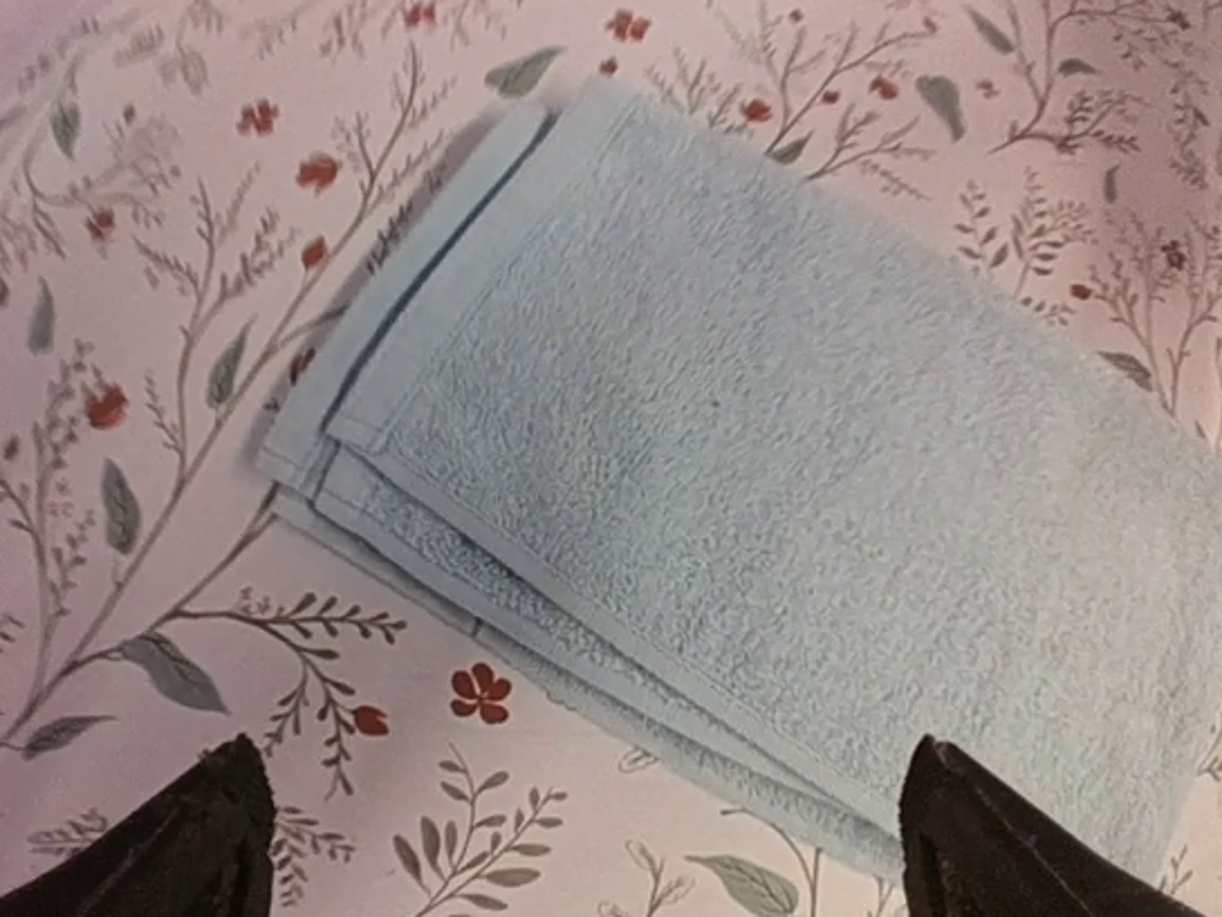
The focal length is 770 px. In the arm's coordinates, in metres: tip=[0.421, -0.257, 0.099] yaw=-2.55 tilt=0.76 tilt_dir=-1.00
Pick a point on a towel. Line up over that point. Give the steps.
Towel: pixel (779, 496)
Going straight down, the gripper lands at: (579, 725)
Offset right in the picture ≈ 0.056 m
Offset up in the picture ≈ 0.062 m
Picture right, in the arm's axes = (cos(yaw), sin(yaw)) = (cos(-2.55), sin(-2.55)) = (-0.830, -0.558)
Picture up, in the arm's axes = (-sin(yaw), cos(yaw)) = (0.558, -0.830)
Move = offset right × picture right + offset up × picture up = 0.056 × (-0.830, -0.558) + 0.062 × (0.558, -0.830) = (-0.012, -0.083) m
Goal = tip + move = (0.421, -0.257) + (-0.012, -0.083) = (0.409, -0.340) m
Distance to move = √((-0.012)² + (-0.083)²) = 0.084 m
Lined up to begin with (within 0.02 m)? 0.084 ≥ 0.02, so no
